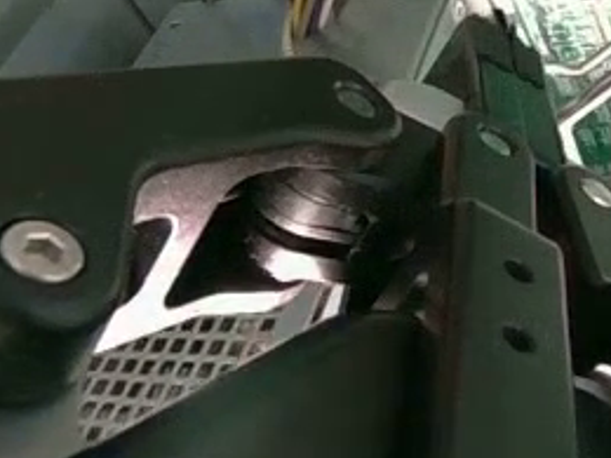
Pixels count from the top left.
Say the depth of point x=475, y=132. about 12.1 cm
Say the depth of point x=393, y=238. about 11.5 cm
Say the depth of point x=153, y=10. about 24.9 cm
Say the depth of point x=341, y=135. about 10.8 cm
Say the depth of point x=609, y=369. about 9.9 cm
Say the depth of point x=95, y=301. about 7.6 cm
